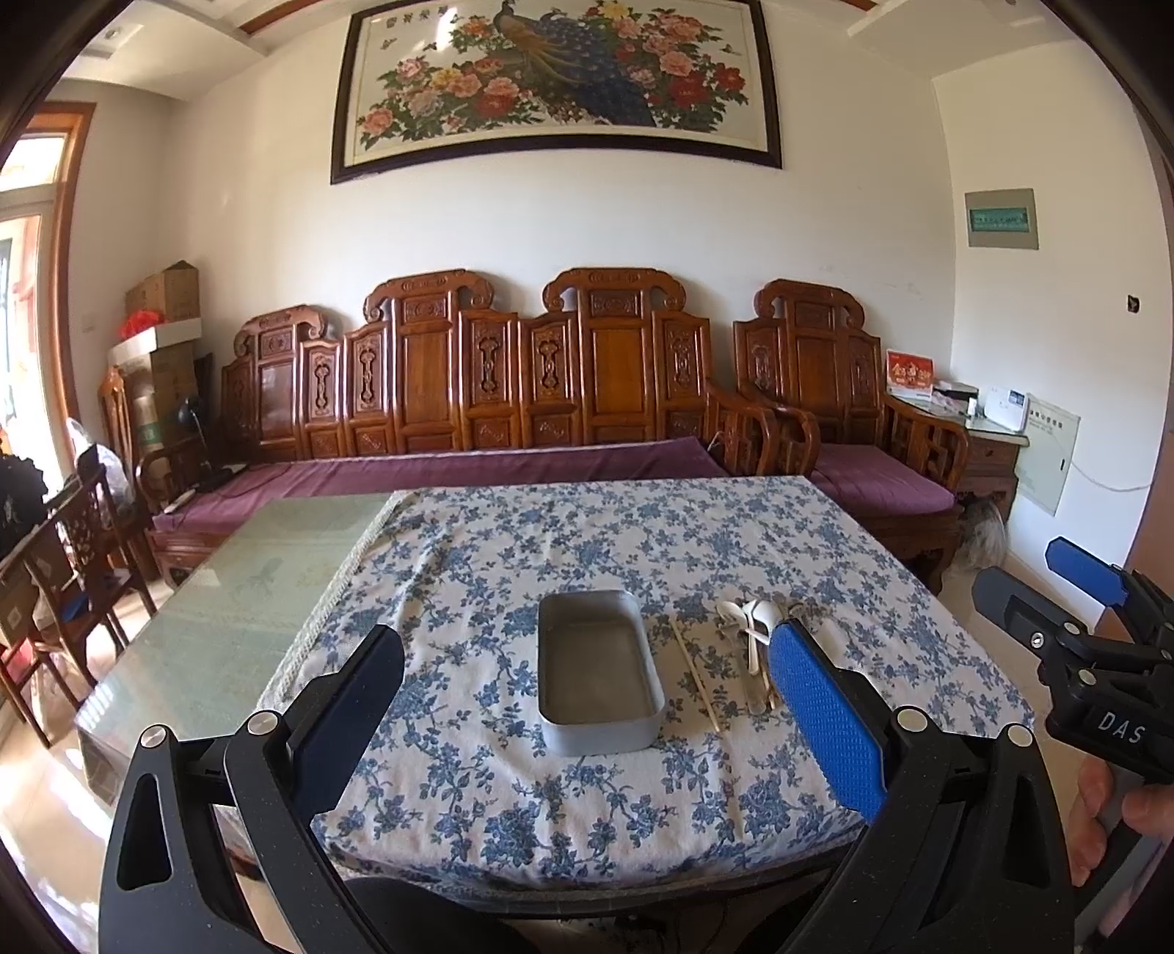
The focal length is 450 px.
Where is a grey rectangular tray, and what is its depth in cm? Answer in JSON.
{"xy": [601, 697], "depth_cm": 46.5}
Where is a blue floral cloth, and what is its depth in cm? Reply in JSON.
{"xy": [458, 796], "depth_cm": 34.5}
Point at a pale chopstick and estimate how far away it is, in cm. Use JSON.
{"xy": [703, 690], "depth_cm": 46.6}
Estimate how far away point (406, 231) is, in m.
1.427
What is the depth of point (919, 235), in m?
1.409
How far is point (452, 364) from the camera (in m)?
1.564
